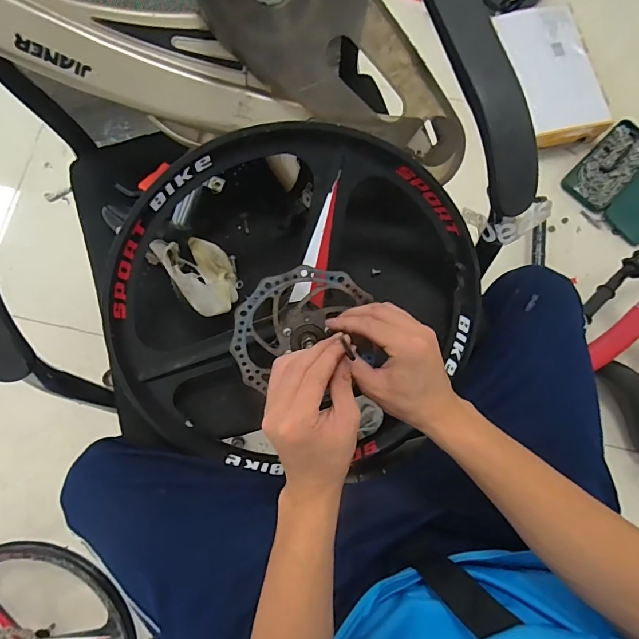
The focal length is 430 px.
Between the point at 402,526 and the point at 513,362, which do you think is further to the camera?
the point at 513,362

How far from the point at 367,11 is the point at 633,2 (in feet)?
3.95

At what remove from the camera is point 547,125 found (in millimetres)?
1104

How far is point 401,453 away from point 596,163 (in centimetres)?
94.9

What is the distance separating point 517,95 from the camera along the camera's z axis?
1.247 feet

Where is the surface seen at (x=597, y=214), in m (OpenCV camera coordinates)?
(0.681, -0.257, 1.043)

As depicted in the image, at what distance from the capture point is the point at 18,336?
1.244ft

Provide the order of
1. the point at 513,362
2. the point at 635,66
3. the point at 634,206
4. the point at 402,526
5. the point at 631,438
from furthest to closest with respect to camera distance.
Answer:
the point at 635,66, the point at 634,206, the point at 631,438, the point at 513,362, the point at 402,526

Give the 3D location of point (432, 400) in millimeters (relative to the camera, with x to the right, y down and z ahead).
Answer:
(96, 69, 365)

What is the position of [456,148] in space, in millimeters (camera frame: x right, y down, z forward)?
(162, -202, 502)

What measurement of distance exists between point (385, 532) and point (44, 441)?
2.865 feet

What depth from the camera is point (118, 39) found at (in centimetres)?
42.6

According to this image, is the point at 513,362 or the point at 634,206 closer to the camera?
the point at 513,362

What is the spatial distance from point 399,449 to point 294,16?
52.8 centimetres

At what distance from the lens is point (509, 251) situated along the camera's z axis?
105.3 centimetres

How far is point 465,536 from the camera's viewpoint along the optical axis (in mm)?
462

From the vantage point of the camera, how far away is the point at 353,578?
435 mm

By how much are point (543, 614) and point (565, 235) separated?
90.7 centimetres

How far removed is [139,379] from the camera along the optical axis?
475 mm

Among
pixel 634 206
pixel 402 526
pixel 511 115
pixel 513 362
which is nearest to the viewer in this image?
pixel 511 115

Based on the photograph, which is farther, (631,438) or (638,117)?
(638,117)

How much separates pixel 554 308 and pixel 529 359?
78 mm

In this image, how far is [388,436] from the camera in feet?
1.82
